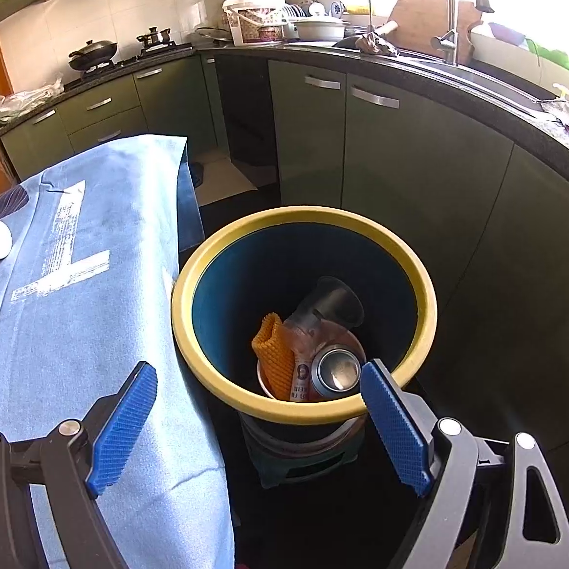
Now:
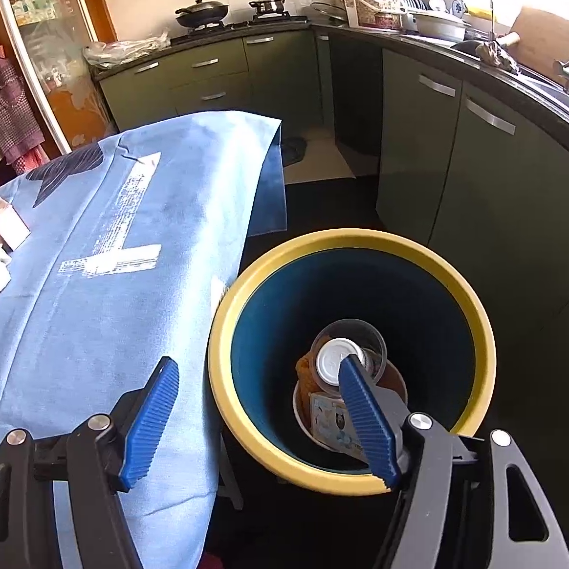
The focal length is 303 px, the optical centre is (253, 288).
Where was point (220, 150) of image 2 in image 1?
[141, 167]
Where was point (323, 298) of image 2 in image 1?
[260, 278]
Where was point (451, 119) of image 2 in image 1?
[339, 110]
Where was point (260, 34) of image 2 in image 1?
[149, 68]
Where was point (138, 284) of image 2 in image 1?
[97, 285]
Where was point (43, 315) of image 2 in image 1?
[5, 341]
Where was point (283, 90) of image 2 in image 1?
[175, 119]
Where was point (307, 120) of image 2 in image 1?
[202, 144]
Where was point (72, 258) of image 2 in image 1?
[22, 285]
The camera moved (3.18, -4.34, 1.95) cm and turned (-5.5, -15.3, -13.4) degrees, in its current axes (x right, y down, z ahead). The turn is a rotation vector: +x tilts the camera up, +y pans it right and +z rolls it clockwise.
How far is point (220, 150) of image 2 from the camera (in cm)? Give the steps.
Match in image 1: (141, 167)
Lens distortion: too large to triangulate
Depth by eye ≈ 33.2 cm
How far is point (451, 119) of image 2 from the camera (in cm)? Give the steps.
Match in image 1: (339, 110)
Lens distortion: too large to triangulate
Depth by eye ≈ 45.6 cm
